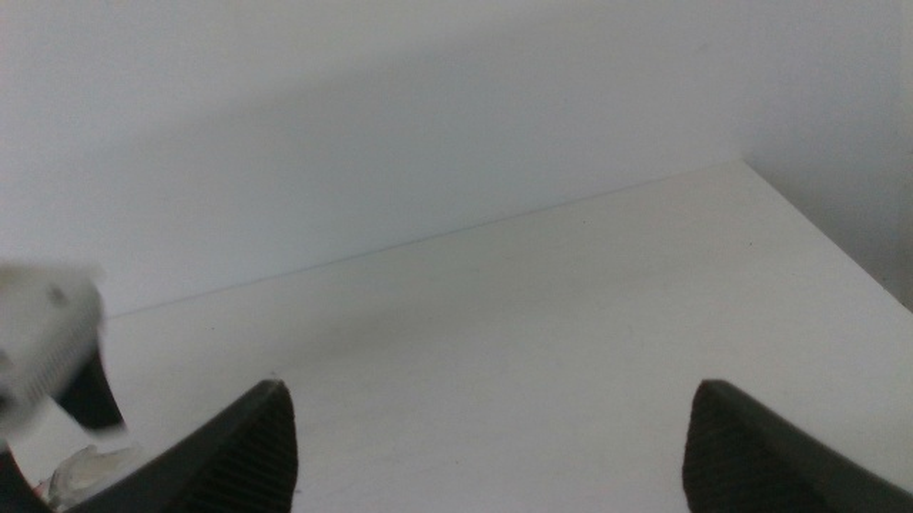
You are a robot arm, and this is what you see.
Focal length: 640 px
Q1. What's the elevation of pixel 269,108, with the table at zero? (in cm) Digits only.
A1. 16.9

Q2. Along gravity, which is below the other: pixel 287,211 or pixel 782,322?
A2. pixel 782,322

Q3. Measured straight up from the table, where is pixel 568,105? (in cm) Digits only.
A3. 9.7

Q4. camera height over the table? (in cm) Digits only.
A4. 26.1

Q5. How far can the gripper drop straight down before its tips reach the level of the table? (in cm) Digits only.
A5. 18.0

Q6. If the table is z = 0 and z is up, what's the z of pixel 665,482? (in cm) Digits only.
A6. 0.0

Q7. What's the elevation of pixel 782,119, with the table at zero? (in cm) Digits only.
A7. 3.0

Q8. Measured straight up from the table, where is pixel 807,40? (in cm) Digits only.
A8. 9.6

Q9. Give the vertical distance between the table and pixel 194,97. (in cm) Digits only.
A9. 19.6

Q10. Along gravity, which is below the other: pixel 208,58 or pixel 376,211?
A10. pixel 376,211

